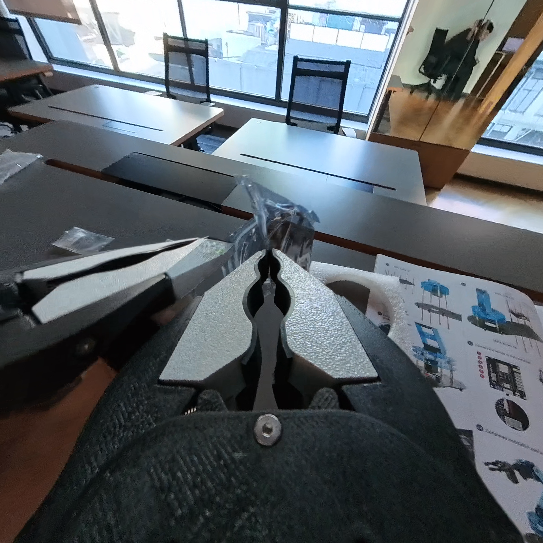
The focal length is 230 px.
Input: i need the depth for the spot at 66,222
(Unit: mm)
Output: approx. 343 mm
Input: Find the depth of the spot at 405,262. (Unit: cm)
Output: approx. 33.6 cm
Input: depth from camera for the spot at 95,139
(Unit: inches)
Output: approx. 20.2 in
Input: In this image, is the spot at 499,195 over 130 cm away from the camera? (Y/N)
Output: Y
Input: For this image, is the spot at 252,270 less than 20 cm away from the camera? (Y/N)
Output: Y
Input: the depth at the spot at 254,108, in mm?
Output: approx. 2847 mm
